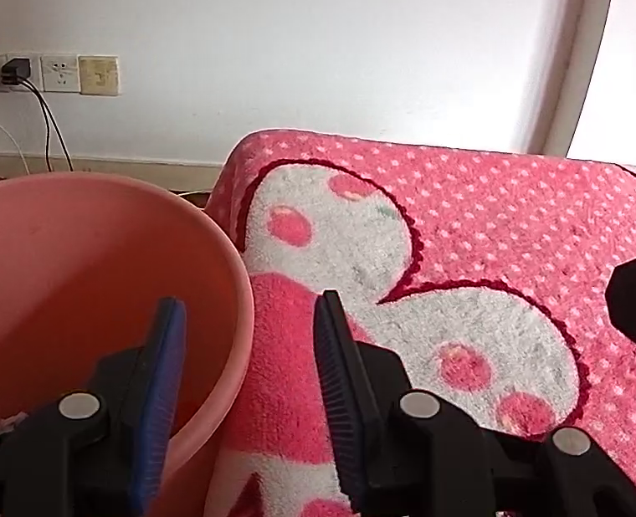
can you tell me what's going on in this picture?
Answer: a black gripper is held out in front of a pinkish plastic tub and a pink and white patterned blanket, with a pale wall and some outlets behind.
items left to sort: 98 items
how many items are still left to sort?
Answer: 98 items
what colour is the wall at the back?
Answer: white
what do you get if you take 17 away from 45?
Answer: taking 17 away from 45 leaves 28.
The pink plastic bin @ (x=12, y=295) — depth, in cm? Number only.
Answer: 30.8
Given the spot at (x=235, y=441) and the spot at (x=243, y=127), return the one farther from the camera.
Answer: spot at (x=243, y=127)
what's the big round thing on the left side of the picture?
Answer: a plastic tub
